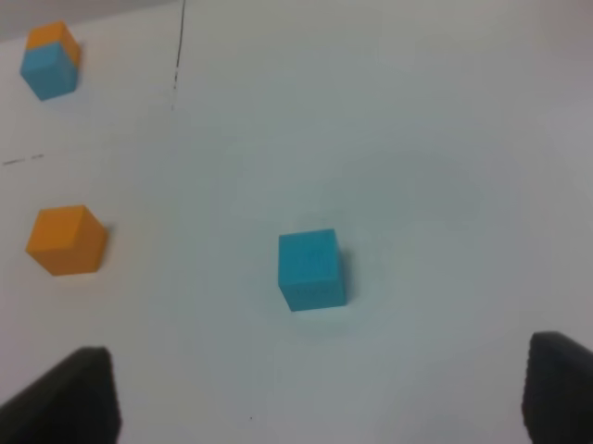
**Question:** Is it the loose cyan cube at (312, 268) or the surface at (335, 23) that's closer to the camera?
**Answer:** That would be the loose cyan cube at (312, 268).

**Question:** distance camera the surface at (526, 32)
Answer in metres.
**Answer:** Roughly 0.529m from the viewpoint.

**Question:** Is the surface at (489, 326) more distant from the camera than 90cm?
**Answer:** no

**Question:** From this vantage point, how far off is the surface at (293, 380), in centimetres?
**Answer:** 37.4cm or so.

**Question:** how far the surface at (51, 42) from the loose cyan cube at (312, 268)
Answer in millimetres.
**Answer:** 417mm or so.

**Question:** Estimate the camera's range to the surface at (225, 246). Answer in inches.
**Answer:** 17.7in.

